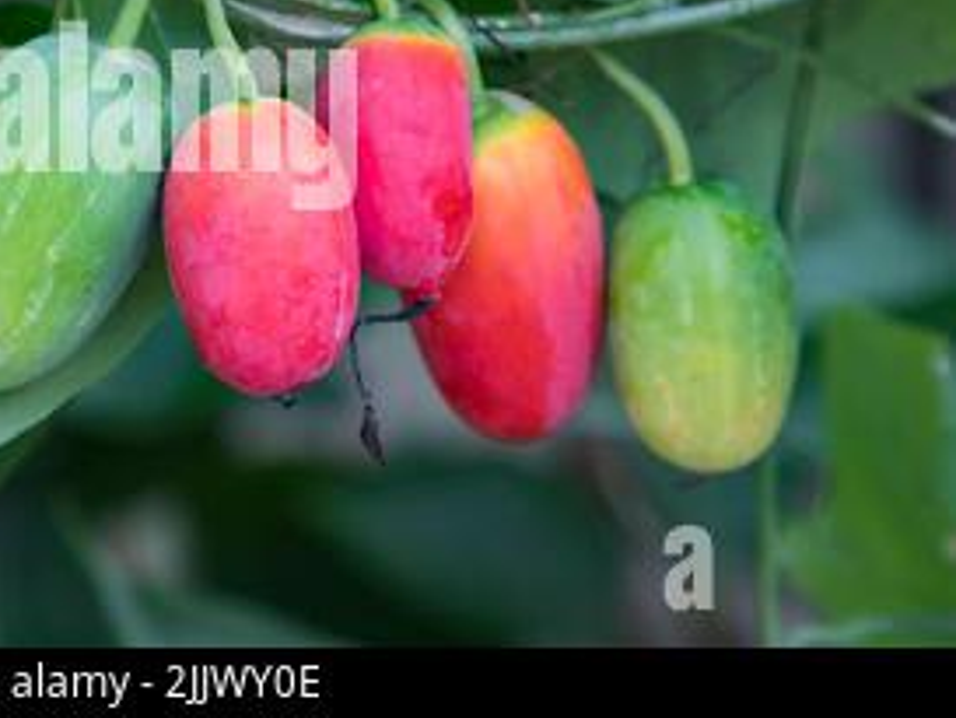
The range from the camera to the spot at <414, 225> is 54.7 centimetres.
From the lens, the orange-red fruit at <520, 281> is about 58.0 centimetres away.
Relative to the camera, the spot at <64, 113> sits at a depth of 53.9 centimetres.
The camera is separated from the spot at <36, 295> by 53.9 centimetres.
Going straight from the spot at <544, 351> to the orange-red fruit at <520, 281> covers 1.2 centimetres.
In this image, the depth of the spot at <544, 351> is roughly 58.4 centimetres.
